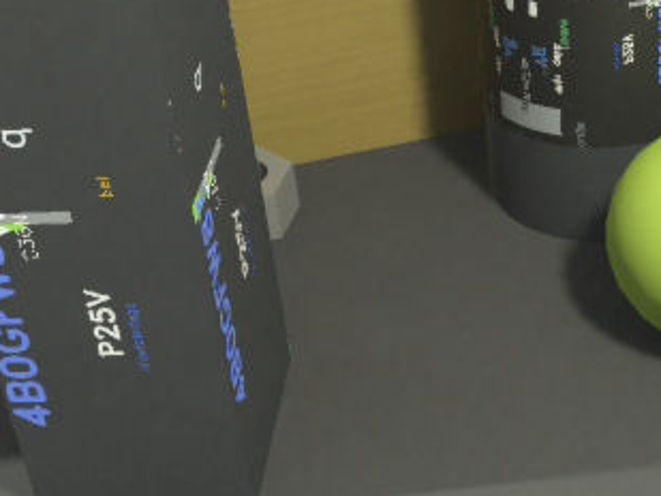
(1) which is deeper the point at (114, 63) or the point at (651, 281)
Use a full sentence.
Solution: Between the point at (651, 281) and the point at (114, 63), the one that lies farther from the camera is the point at (651, 281).
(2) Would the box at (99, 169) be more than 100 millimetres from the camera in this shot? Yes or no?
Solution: Yes.
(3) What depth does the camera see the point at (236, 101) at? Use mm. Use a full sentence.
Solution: From the viewpoint of this photo, the point at (236, 101) is 417 millimetres away.
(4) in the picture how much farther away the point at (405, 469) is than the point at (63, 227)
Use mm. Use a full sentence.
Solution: The depth gap between the point at (63, 227) and the farther point at (405, 469) is 59 millimetres.
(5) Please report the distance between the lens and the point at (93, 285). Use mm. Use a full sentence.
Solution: The distance between the lens and the point at (93, 285) is 386 millimetres.
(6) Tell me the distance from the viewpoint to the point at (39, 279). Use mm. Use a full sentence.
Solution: Seen from the camera, the point at (39, 279) lies at a depth of 387 millimetres.
